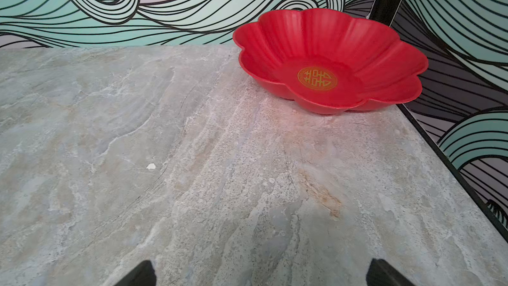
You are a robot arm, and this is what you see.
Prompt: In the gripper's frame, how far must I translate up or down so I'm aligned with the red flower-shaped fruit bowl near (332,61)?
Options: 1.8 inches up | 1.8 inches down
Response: 1.8 inches up

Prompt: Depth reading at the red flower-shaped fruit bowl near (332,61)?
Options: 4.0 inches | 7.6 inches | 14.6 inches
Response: 14.6 inches

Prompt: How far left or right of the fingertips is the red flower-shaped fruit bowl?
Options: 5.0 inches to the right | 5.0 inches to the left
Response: 5.0 inches to the right

